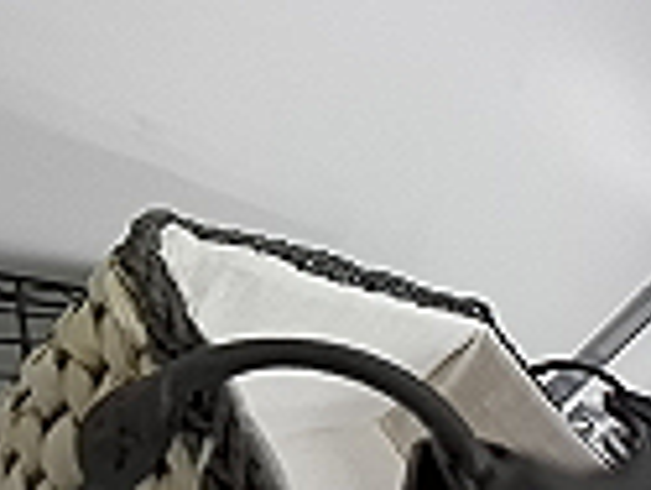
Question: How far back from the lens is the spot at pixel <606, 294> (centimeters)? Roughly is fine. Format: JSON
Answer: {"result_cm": 126}

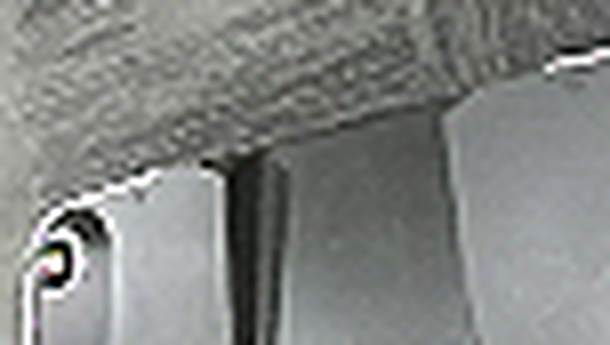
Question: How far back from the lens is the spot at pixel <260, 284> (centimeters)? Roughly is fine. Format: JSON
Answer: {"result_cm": 57}

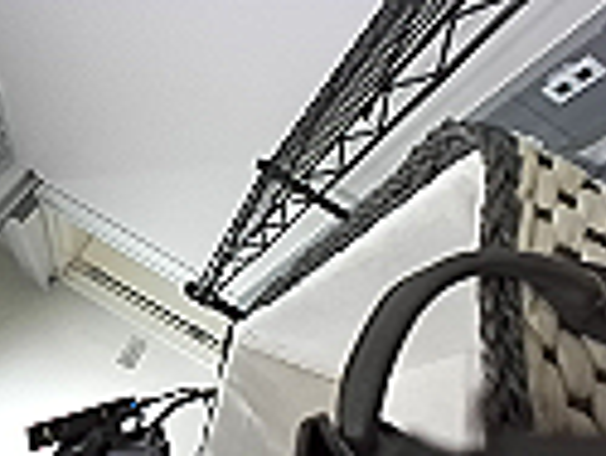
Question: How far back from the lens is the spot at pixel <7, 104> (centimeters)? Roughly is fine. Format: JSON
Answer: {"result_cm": 121}

